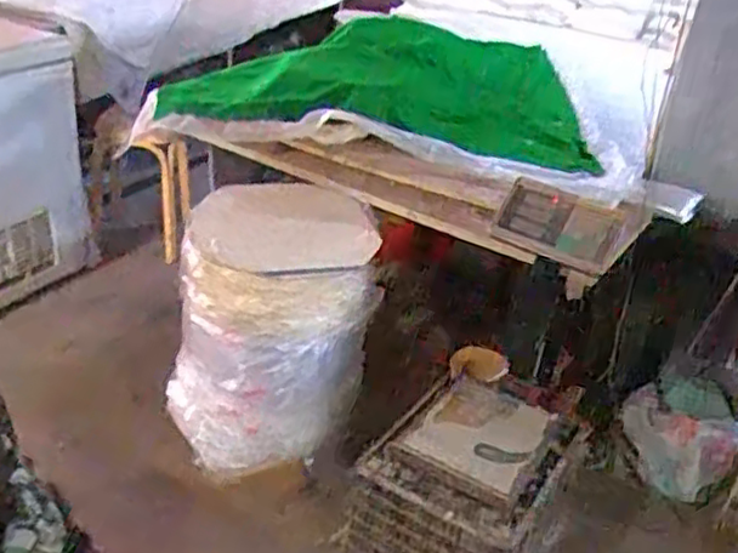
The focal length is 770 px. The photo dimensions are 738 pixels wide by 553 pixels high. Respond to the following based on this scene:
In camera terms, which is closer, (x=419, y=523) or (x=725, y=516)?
(x=419, y=523)

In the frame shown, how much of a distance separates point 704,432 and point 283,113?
147.5 centimetres

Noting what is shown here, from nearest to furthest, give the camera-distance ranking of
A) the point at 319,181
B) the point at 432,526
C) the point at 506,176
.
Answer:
the point at 432,526 < the point at 506,176 < the point at 319,181

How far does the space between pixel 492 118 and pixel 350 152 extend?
2.801 ft

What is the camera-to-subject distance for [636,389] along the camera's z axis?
2.304 metres

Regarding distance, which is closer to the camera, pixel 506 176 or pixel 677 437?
pixel 506 176

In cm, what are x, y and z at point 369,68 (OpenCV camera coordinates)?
(0.2, -74.2, 275.0)

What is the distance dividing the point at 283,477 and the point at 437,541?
1.750 ft

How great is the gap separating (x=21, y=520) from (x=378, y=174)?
5.679 feet

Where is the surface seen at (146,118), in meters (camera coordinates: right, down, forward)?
(-0.609, -0.434, 2.138)

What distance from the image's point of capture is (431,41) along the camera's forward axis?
2706 mm

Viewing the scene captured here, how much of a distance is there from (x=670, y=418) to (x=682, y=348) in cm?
20.8

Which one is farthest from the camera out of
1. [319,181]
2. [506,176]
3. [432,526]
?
[319,181]

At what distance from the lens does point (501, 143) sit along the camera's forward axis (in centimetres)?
259.4

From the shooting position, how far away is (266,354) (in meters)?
1.737

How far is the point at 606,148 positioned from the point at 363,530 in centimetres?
122.9

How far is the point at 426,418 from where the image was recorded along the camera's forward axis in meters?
1.712

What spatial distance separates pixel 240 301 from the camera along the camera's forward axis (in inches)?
67.26

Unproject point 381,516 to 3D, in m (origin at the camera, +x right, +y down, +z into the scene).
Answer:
(0.029, 0.541, 1.739)

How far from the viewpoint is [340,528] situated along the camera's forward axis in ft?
6.354

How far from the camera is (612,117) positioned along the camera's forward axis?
2.552m

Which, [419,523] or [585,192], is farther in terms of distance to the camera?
[585,192]

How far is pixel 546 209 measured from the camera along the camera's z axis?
1.717 meters
